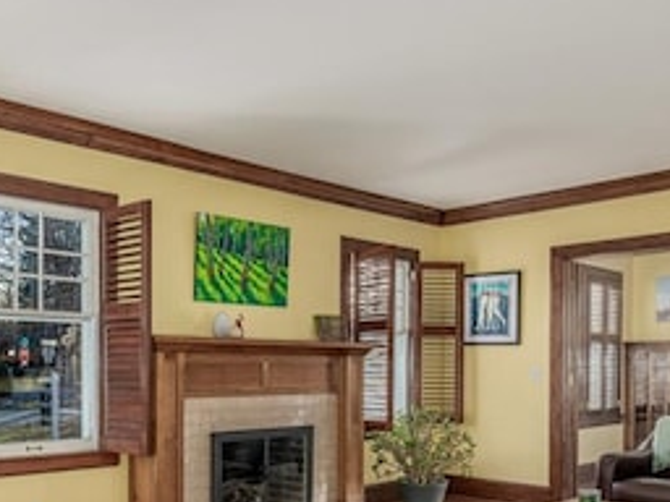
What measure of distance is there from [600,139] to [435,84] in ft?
5.21

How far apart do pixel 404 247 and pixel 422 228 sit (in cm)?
36

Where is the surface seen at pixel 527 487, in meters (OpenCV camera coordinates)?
(1.56, 1.98, 6.46)

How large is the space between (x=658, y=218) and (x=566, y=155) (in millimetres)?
1044

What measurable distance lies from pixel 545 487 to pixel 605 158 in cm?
260

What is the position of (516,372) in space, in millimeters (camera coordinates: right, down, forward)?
(1482, 1058, 6712)

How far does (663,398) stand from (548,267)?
9.80 feet

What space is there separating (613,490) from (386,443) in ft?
5.13

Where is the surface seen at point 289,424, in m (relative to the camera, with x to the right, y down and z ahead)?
(-0.32, 1.21, 5.18)

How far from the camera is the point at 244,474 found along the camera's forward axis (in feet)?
15.9

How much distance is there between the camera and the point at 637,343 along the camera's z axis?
8796 mm

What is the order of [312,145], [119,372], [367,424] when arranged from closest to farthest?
[119,372]
[312,145]
[367,424]

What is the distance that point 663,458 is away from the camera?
17.4ft

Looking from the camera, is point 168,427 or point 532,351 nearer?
point 168,427

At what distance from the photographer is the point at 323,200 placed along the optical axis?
19.7 feet

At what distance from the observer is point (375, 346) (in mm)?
6224

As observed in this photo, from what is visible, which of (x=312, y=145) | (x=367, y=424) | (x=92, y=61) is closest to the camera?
(x=92, y=61)

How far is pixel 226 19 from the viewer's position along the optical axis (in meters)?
3.28

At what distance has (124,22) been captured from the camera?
322 cm

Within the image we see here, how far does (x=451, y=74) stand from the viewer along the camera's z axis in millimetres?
4032

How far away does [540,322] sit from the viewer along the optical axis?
6.61 metres

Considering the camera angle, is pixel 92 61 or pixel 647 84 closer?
pixel 92 61
